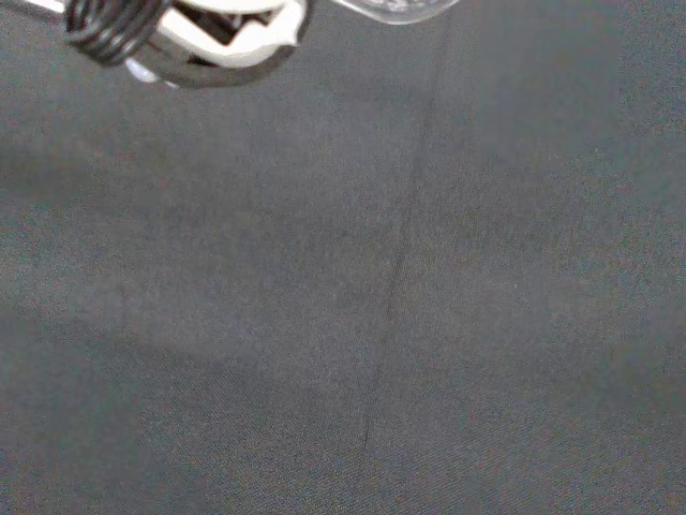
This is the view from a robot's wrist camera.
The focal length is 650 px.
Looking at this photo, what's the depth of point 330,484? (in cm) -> 19.9
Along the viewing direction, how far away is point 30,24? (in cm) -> 27.2
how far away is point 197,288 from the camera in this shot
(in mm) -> 224
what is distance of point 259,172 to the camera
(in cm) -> 25.3
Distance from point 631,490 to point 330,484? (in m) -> 0.098
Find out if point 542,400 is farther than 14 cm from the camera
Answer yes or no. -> yes
